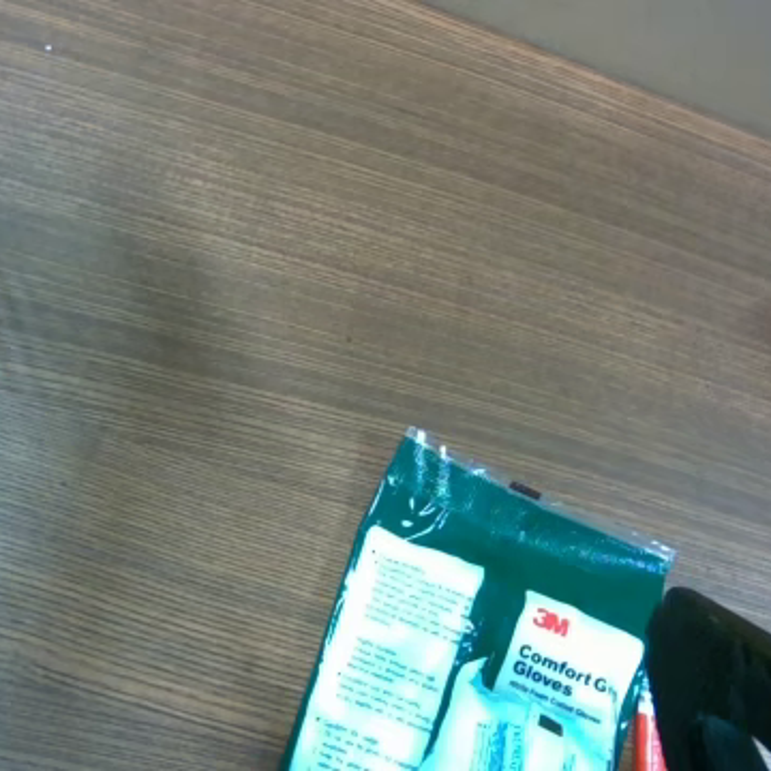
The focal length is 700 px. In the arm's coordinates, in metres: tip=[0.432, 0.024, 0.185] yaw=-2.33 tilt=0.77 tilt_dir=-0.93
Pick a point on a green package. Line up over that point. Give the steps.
Green package: pixel (478, 671)
Going straight down, the gripper lands at: (202, 612)
Gap right in the image ~ 0.112 m
Gap up in the image ~ -0.022 m
Image right, in the arm's axes = (cos(yaw), sin(yaw)) = (cos(-2.33), sin(-2.33)) = (-0.688, -0.725)
Image up, in the arm's axes = (-sin(yaw), cos(yaw)) = (0.725, -0.688)
Move = gap right * image right + gap up * image up = 0.112 * (-0.688, -0.725) + (-0.022) * (0.725, -0.688) = (-0.093, -0.066) m
Target = tip + move = (0.432, 0.024) + (-0.093, -0.066) = (0.339, -0.042) m
Length of the move = sqrt((-0.093)**2 + (-0.066)**2) = 0.114 m
Lined up already (within 0.02 m)? 0.114 >= 0.02, so no
